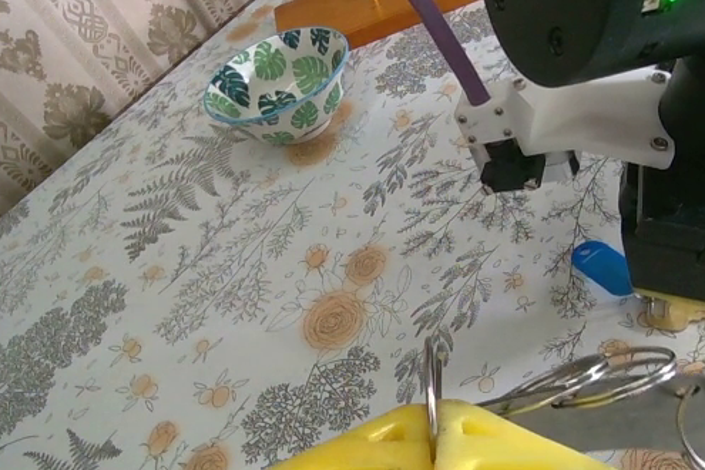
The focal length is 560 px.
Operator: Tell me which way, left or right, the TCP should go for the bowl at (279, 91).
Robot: left
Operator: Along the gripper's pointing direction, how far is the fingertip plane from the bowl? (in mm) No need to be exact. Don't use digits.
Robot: four hundred twenty-five millimetres
